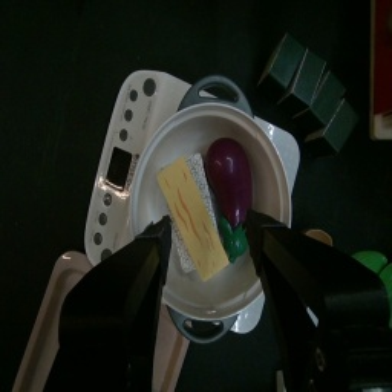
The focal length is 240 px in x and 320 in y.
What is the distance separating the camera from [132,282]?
0.079 meters

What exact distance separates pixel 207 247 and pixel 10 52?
0.226 meters

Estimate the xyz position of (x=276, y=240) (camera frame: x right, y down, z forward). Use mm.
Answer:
(34, 15, 102)

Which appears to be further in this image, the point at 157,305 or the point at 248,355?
the point at 248,355

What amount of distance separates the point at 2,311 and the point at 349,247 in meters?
0.365

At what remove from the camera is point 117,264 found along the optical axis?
90mm

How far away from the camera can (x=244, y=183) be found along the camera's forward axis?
0.190m

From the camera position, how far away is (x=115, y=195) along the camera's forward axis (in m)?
0.228

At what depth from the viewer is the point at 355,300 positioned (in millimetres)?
71

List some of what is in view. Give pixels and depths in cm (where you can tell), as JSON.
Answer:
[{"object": "egg sushi", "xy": [192, 210], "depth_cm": 18.6}, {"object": "glossy purple eggplant", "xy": [230, 175], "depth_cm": 18.7}, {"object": "white two-handled pot", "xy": [270, 165]}]

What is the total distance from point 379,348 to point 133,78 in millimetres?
230

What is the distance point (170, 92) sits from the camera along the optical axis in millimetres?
228

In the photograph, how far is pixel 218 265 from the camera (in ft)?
0.616

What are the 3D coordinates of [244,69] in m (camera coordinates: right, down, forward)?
(0.049, -0.099, 0.252)

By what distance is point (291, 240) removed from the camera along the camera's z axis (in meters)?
0.100

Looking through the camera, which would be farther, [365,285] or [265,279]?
[265,279]

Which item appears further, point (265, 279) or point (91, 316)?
point (265, 279)

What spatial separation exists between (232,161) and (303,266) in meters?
0.112
